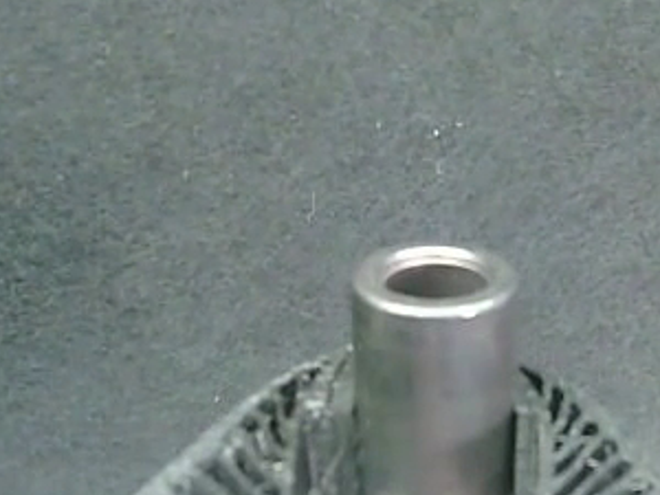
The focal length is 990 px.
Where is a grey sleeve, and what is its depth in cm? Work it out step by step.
Pixel: (432, 410)
Endpoints: (353, 407), (513, 417)
Size in the image = sqrt((513 - 353)^2 + (417 - 407)^2) = 160 px
Physical size ≈ 2.0 cm
Distance = focal length * physical size / size in the image = 990 * 2.0 / 160 = 12.4 cm
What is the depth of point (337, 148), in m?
0.221
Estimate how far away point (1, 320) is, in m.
0.206
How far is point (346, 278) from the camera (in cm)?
21.9
